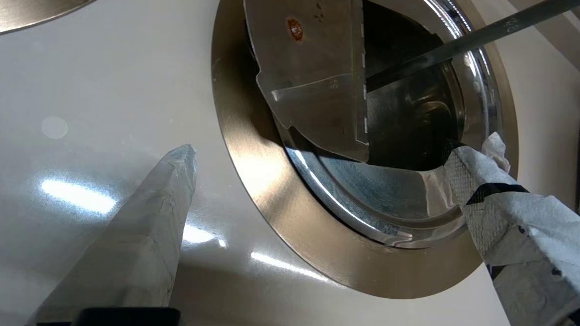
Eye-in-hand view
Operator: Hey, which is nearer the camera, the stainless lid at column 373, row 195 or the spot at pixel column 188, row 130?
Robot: spot at pixel column 188, row 130
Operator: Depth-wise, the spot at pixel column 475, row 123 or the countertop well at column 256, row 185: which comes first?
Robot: countertop well at column 256, row 185
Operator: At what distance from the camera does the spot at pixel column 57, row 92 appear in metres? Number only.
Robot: 0.148
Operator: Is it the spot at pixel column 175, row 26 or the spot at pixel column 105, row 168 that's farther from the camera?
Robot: spot at pixel column 175, row 26
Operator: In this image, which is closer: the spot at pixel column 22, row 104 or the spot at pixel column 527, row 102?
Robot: spot at pixel column 22, row 104
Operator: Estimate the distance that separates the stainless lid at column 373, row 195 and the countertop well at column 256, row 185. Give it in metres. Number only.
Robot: 0.082
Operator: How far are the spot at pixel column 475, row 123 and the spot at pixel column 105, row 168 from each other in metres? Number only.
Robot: 0.293
